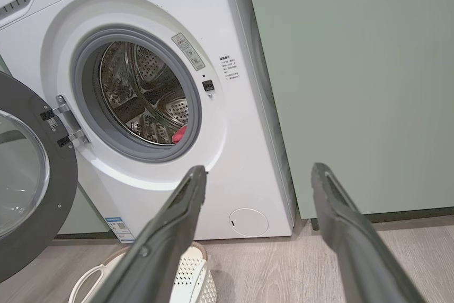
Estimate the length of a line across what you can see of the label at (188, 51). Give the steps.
True size ≈ 8.6 cm
Opposite edges: (176, 34), (201, 68)
Size in pixels = √((201 − 176)² + (68 − 34)²) = 42 px
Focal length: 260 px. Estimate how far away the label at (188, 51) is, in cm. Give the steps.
Distance = focal length × true size ÷ size in pixels = 260 × 8.6 ÷ 42 = 53.2 cm
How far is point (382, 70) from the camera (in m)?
0.508
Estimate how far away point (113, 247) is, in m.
0.944
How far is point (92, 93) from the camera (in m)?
0.677
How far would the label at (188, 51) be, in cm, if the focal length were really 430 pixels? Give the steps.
Distance = focal length × true size ÷ size in pixels = 430 × 8.6 ÷ 42 = 88.0 cm
